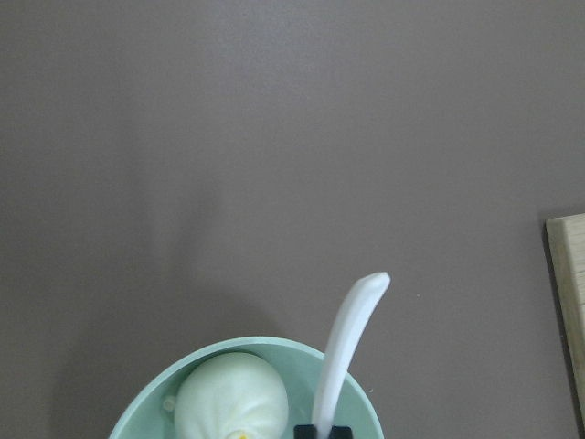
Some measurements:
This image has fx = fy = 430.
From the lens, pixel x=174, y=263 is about 24.5 cm away.
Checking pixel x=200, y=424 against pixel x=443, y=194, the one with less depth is pixel x=200, y=424.
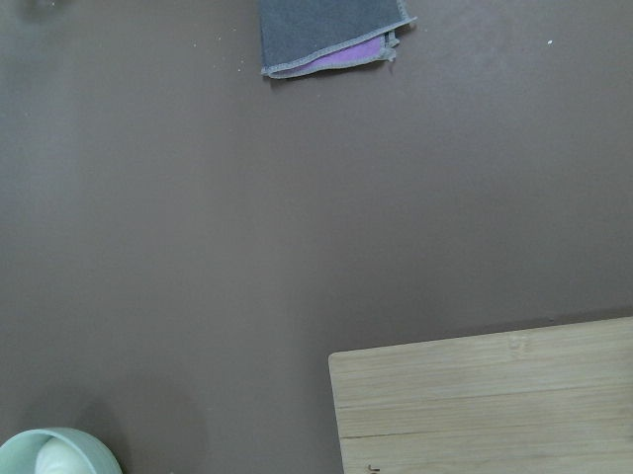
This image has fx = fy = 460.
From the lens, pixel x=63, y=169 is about 47.8 cm away.
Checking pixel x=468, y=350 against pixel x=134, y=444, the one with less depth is pixel x=468, y=350.
